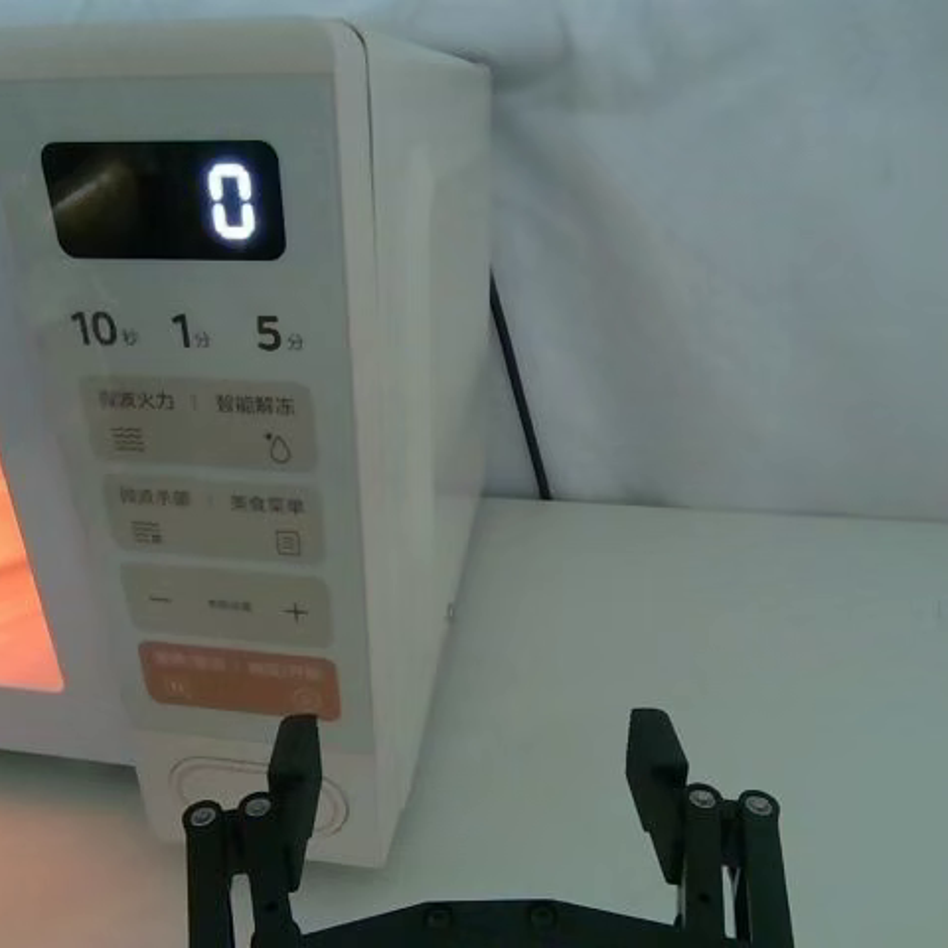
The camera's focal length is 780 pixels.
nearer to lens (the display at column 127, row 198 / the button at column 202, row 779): the display
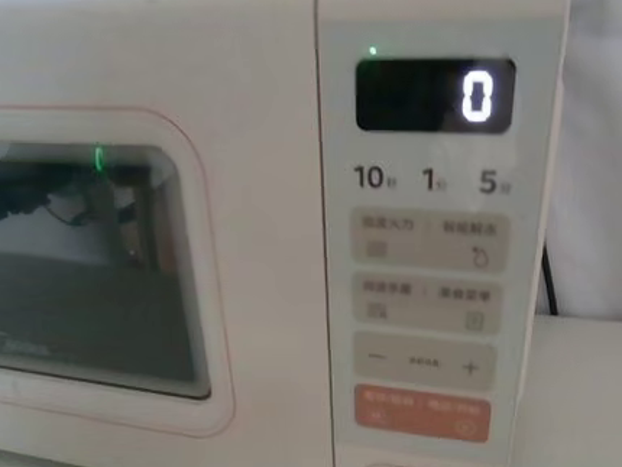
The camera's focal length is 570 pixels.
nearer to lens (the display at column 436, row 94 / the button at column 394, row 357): the display
